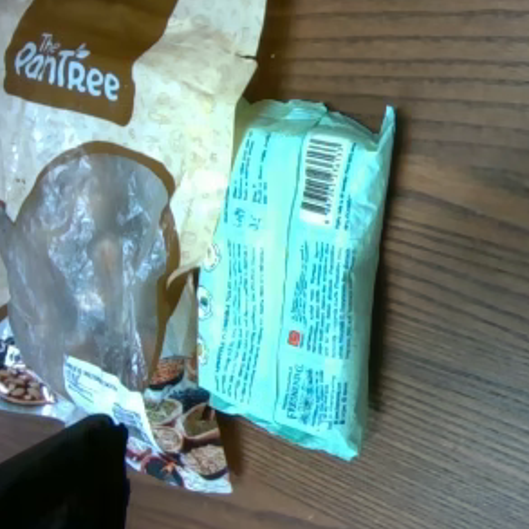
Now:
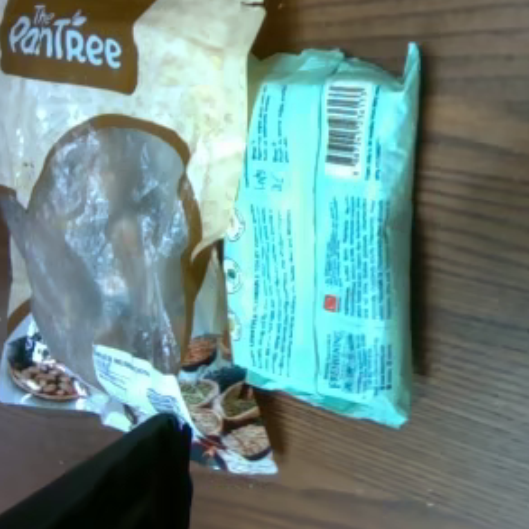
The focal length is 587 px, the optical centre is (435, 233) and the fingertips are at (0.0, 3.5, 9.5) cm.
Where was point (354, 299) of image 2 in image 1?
[316, 337]
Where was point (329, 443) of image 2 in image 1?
[285, 468]
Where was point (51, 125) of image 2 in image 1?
[46, 146]
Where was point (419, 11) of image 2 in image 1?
[399, 76]
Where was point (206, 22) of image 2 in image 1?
[201, 69]
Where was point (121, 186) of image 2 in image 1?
[107, 209]
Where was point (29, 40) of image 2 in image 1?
[34, 66]
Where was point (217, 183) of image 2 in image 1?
[198, 216]
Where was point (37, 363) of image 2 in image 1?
[7, 367]
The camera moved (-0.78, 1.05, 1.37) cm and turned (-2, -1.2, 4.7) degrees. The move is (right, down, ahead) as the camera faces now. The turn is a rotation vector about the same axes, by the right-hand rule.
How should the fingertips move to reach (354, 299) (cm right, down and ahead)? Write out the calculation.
Match in image 1: (316, 337)
Lens distortion: small
Corrected for the turn = (316, 337) rotated by (2, 1.2, -4.7) degrees = (337, 324)
Shift in y = 324 − 299 = 25 px
Pixels from centre = 324 − 233 = 91 px
Depth = (focal length × move down − pixels from centre × move ahead) ÷ shift = (587 × 1.05 − 91 × 1.37) ÷ 25 = (616.35 − 124.67) ÷ 25 = 491.68 ÷ 25 = 19.7 cm
Right of the camera = (x − centre x) × depth ÷ focal length = (354 − 435) × 19.7 ÷ 587 = -2.7 cm
Down from the camera = (y − centre y) × depth ÷ focal length = (299 − 233) × 19.7 ÷ 587 = 2.2 cm
From the fingertips = (right, down, depth) − fingertips = (-2.7, 2.2, 19.7) − (0.0, 3.5, 9.5) = (-2.7, -1.3, 10.2) cm
Between the fingers? no
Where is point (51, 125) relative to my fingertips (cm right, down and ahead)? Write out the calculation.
Match in image 1: (46, 146)
Lens distortion: small
Corrected for the turn = (46, 146) rotated by (2, 1.2, -4.7) degrees = (55, 158)
Shift in y = 158 − 125 = 33 px
Pixels from centre = 158 − 233 = -75 px
Depth = (focal length × move down − pixels from centre × move ahead) ÷ shift = (587 × 1.05 − (-75) × 1.37) ÷ 33 = (616.35 − (-102.75)) ÷ 33 = 719.1 ÷ 33 = 21.8 cm
Right of the camera ≈ -14.4 cm
Down from the camera ≈ -4.1 cm
From the fingertips = (right, down, depth) − fingertips = (-14.4, -4.1, 21.8) − (0.0, 3.5, 9.5) = (-14.4, -7.6, 12.3) cm
Between the fingers? no
